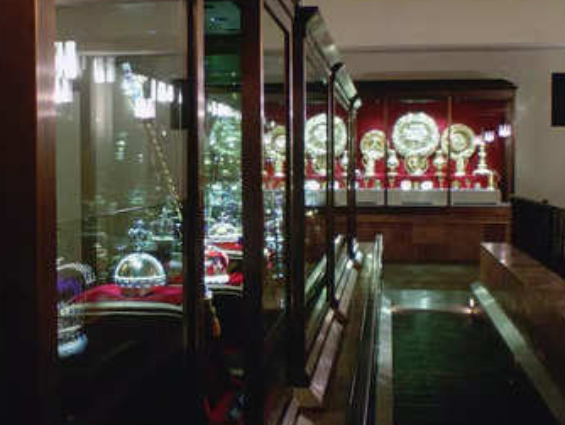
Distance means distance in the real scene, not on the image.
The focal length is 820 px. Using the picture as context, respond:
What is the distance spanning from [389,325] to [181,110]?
647 cm

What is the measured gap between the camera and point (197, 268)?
1942 mm

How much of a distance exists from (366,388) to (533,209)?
7499 millimetres

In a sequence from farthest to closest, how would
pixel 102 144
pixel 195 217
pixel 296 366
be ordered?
pixel 296 366 > pixel 102 144 > pixel 195 217

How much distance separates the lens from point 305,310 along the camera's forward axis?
4.76m

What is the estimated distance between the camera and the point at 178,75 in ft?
6.66

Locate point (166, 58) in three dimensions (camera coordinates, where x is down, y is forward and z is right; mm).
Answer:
(-431, 2269, -324)

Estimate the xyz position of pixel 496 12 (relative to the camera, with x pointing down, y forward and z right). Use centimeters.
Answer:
(-256, 1083, 272)

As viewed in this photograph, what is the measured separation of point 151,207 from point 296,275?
2106mm

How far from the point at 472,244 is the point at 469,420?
29.3 feet

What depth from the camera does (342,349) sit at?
5.75 metres

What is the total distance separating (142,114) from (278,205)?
1.70m

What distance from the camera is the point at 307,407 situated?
14.0ft

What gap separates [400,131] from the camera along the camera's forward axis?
17389 millimetres

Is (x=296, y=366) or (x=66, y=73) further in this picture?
(x=296, y=366)

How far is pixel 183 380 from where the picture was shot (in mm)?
1998

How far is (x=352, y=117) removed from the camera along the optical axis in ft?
35.0

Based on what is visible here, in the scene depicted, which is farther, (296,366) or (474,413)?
(474,413)

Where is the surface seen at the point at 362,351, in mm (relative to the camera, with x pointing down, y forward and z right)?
(777, 4722, 442)

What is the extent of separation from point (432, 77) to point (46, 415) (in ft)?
55.3

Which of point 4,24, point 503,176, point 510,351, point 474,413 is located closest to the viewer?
point 4,24

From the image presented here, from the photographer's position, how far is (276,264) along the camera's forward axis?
4.09 m

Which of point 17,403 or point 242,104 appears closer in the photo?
point 17,403
